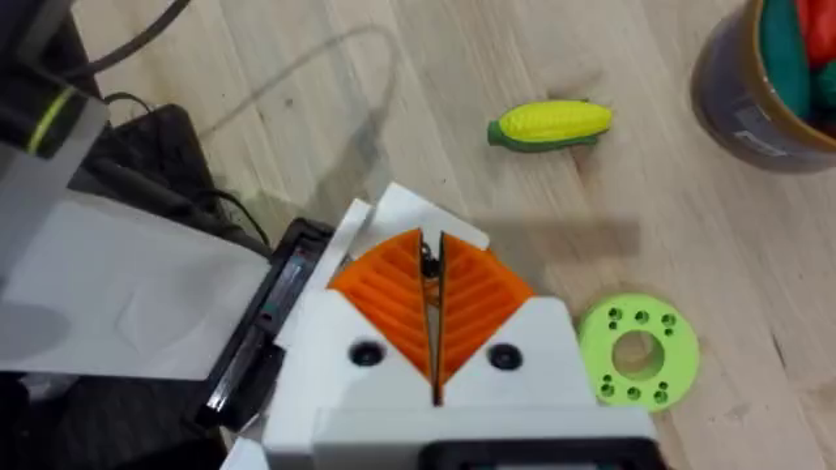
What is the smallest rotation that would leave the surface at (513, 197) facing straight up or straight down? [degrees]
0
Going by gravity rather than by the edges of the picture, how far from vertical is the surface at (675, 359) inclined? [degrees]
89
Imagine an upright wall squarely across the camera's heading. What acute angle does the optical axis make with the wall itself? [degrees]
8
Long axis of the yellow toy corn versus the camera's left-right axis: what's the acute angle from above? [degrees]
1
